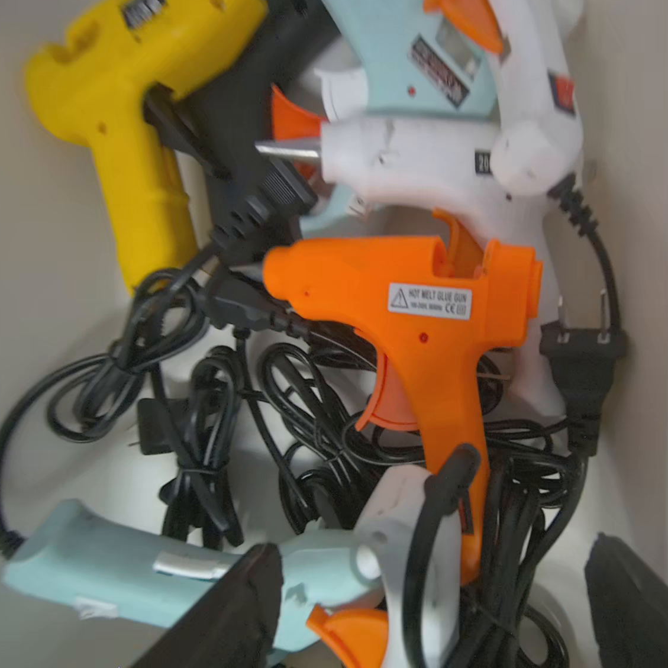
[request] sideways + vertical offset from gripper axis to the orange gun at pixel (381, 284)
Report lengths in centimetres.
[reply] left by 0.8 cm, then up by 4.1 cm
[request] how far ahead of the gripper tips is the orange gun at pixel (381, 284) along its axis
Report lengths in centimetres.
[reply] approx. 5.7 cm
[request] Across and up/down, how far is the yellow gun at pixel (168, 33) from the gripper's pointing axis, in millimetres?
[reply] left by 89 mm, then up by 111 mm
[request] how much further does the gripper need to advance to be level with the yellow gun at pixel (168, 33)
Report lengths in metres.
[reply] approx. 0.116 m
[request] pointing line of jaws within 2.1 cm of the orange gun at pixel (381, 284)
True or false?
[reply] false
